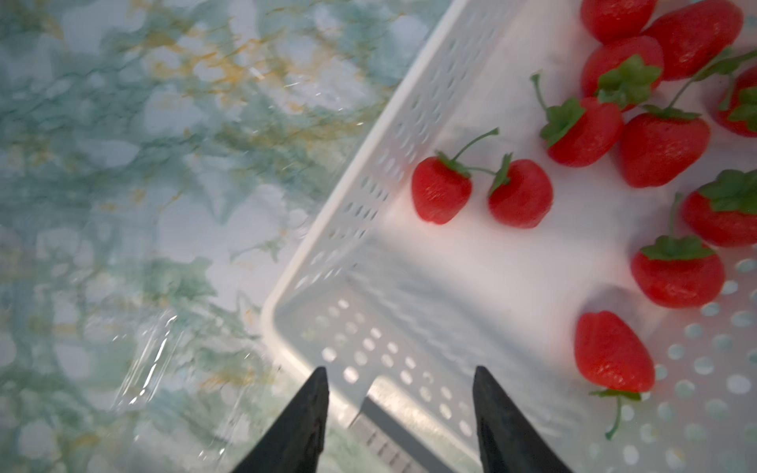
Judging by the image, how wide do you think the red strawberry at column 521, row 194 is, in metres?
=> 0.039 metres.
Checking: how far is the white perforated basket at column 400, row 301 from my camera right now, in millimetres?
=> 201 millimetres.
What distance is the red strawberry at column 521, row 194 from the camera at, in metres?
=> 0.161 metres.
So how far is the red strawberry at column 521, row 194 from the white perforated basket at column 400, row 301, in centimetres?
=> 10.9 centimetres.
